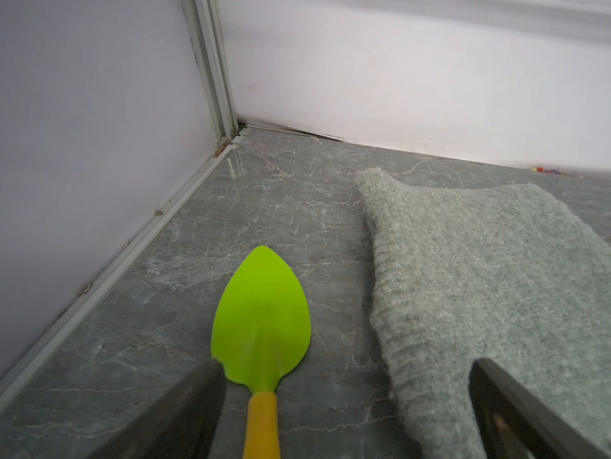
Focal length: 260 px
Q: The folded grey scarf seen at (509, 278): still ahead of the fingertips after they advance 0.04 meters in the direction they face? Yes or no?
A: Yes.
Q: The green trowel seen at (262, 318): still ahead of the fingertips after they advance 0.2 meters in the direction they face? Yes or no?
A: No.
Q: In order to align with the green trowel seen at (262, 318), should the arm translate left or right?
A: Left.
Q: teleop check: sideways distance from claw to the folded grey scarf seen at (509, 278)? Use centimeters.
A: 12.9 centimeters right.
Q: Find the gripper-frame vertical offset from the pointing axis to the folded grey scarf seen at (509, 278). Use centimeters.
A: 3.4 centimeters down.
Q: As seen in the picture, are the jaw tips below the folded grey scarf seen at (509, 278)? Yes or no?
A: Yes.
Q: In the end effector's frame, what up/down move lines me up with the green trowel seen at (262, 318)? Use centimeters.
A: 6.4 centimeters down.
